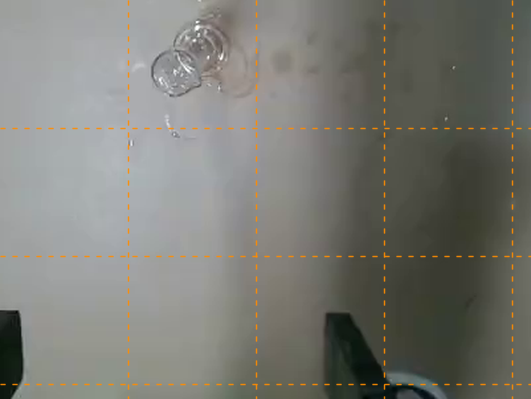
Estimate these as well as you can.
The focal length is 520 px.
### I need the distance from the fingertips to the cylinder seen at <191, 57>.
0.43 m.

